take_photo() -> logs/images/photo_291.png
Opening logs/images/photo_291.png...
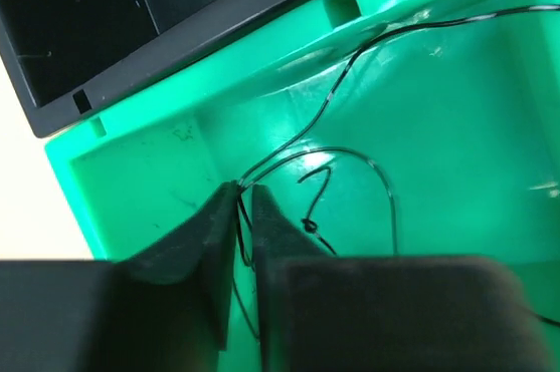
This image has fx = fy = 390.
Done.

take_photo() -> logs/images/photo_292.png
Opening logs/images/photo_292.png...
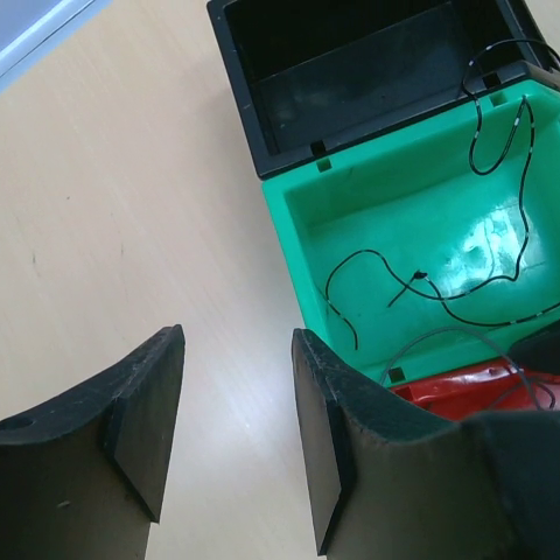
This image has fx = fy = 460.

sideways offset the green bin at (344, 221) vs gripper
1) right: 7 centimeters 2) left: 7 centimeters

1

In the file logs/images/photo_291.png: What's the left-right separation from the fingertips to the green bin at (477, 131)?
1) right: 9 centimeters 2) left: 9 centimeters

1

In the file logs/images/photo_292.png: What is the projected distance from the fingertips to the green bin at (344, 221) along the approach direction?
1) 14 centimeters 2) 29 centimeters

1

